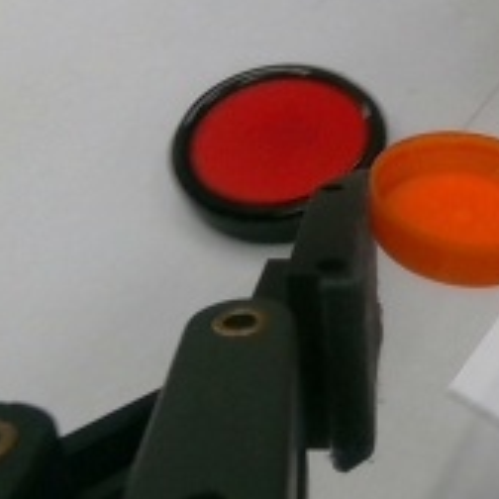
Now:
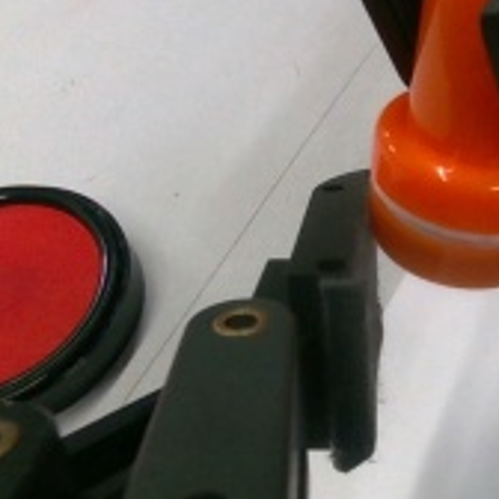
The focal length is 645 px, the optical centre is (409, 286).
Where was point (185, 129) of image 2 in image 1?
[416, 44]
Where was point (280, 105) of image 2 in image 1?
[494, 34]
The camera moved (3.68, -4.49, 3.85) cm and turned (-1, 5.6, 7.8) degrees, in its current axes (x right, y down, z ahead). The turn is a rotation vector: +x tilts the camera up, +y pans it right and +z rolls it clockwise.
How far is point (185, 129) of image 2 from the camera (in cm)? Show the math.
In image 1: (416, 44)
Lens distortion: small
Without the rotation = (416, 44) rotated by (1, -5.6, -7.8) degrees = (319, 35)
Disparity in x = 319 - 185 = 134 px
Pixels from centre = 319 - 409 = -90 px
Depth = (focal length * move right - pixels from centre * move ahead) / disparity = (645 * 3.68 - (-90) * 3.85) / 134 = (2373.6 - (-346.5)) / 134 = 2720.1 / 134 = 20.3 cm
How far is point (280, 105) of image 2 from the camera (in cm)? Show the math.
In image 1: (494, 34)
Lens distortion: small
Without the rotation = (494, 34) rotated by (1, -5.6, -7.8) degrees = (395, 17)
Disparity in x = 395 - 280 = 115 px
Pixels from centre = 395 - 409 = -14 px
Depth = (focal length * move right - pixels from centre * move ahead) / disparity = (645 * 3.68 - (-14) * 3.85) / 115 = (2373.6 - (-53.9)) / 115 = 2427.5 / 115 = 21.1 cm
